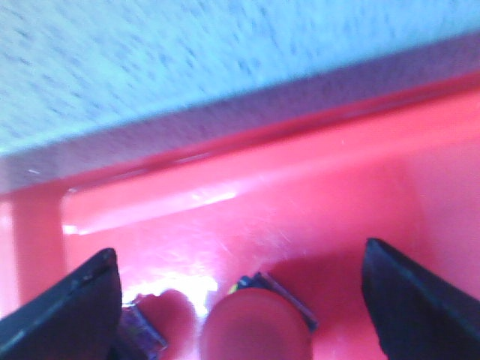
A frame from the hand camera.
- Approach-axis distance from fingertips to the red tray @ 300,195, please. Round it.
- 3 in.
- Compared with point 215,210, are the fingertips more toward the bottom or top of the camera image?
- Bottom.
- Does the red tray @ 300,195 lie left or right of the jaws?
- Right.
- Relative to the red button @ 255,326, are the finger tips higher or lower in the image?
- Higher.
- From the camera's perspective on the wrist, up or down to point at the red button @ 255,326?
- Down.
